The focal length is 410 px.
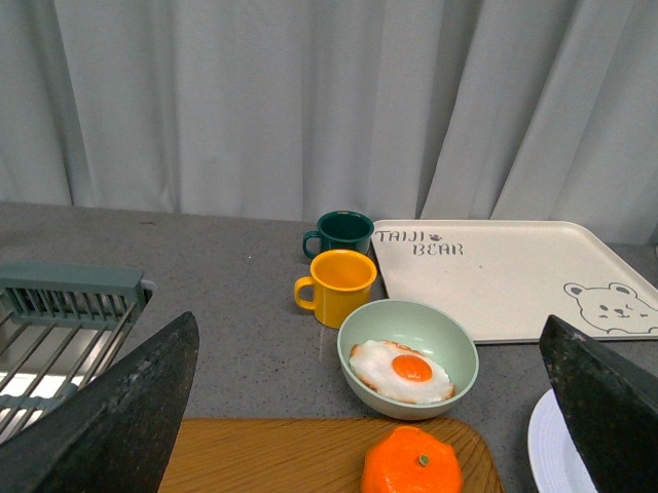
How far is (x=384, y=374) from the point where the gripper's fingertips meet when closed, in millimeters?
322

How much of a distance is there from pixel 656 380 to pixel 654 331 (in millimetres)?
572

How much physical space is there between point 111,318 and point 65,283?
74 mm

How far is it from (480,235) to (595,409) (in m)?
0.635

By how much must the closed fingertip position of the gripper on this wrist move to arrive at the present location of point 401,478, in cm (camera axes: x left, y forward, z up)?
(-4.0, 17.9, -13.7)

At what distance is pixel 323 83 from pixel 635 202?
535 mm

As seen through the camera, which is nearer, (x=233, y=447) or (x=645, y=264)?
(x=233, y=447)

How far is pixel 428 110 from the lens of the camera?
58.2 cm

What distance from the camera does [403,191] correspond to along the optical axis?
0.657 m

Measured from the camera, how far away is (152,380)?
0.252ft

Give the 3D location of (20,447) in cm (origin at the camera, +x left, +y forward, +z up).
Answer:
(4.5, 5.9, -2.8)

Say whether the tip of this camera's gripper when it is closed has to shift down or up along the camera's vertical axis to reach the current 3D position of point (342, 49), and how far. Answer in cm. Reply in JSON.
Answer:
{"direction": "up", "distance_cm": 29.0}

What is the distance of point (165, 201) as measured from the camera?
700mm

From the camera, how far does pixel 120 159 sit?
2.124ft

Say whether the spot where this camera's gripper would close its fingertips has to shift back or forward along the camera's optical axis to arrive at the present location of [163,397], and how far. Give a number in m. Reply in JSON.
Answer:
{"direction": "back", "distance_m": 0.020}

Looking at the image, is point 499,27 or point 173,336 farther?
point 499,27

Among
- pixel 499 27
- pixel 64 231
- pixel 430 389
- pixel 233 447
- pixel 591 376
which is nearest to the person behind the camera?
pixel 591 376

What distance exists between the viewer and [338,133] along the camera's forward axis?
2.008 ft

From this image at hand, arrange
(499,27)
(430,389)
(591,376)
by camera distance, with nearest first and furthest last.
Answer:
(591,376), (430,389), (499,27)

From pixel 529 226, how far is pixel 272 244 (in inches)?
17.18

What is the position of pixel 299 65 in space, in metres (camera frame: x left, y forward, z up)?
(0.039, 0.554, 0.254)

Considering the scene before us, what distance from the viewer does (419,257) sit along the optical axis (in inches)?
24.60

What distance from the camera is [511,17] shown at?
0.512 m

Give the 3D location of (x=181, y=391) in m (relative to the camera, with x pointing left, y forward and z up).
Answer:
(0.032, 0.089, -0.030)

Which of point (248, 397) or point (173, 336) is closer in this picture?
point (173, 336)

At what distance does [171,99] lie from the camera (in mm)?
599

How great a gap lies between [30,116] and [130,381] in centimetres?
72.0
